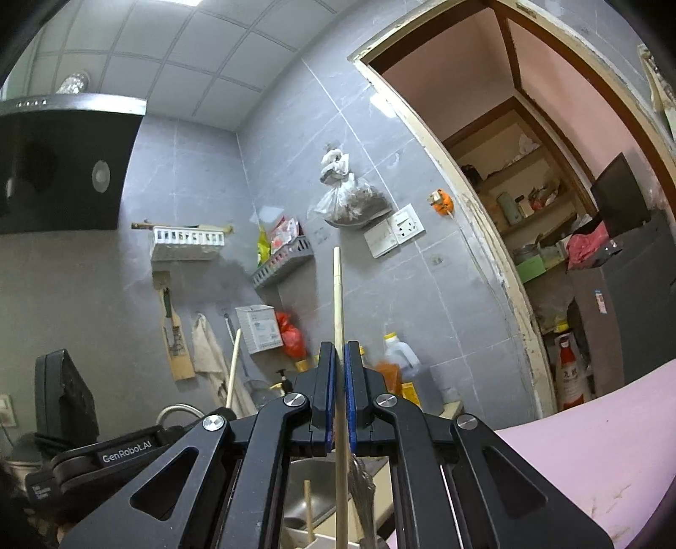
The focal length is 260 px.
Q: Checking: how far is the surface at (475, 158) from my camera right now, in meters? Number only.
A: 1.632
Q: camera to the surface at (283, 142) distance pls
Answer in meters. Number only.
A: 0.987
Q: What's the camera depth reading for the surface at (140, 246), in meters? Number only.
A: 0.674
Q: What's the camera depth reading for the surface at (192, 159), in meters? Number only.
A: 0.971
Q: From this vantage point, how far off is the surface at (207, 169), in meters? Number only.
A: 1.015
